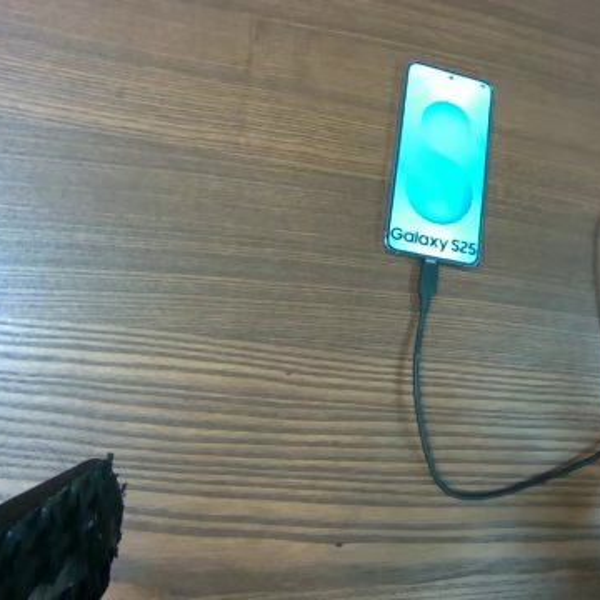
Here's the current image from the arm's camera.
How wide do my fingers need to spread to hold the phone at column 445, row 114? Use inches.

2.7 inches

